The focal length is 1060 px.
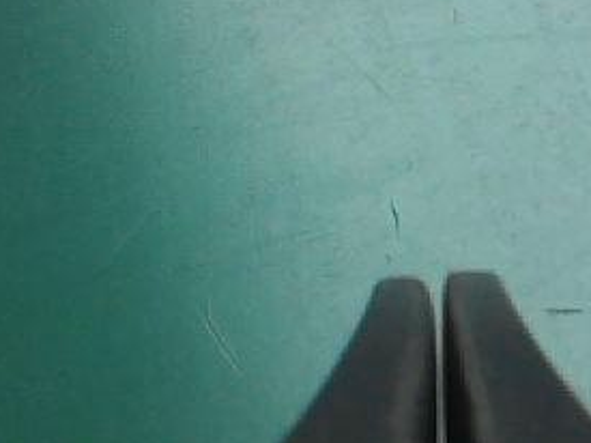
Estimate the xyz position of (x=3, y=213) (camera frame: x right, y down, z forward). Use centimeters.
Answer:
(-7.9, -0.3, 30.5)

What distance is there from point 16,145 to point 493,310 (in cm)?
23.3

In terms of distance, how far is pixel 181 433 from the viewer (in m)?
0.271

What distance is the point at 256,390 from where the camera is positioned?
27.3 centimetres

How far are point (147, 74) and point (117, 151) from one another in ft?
0.087

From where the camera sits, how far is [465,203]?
0.288 m

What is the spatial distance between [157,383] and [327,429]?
0.194 metres

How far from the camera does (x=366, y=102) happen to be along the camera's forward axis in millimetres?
306

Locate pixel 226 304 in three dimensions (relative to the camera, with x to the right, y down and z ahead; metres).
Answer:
(-0.017, 0.021, 0.284)

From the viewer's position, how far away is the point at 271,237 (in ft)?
0.955

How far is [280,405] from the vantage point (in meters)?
0.271

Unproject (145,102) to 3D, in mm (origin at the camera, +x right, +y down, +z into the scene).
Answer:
(-44, -35, 316)

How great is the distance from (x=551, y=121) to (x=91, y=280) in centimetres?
13.2

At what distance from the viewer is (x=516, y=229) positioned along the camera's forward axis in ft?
0.925

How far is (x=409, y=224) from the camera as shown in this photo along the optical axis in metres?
0.287

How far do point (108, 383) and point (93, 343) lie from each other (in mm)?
12

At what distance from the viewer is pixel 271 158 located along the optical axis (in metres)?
0.302

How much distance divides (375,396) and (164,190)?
0.215 m
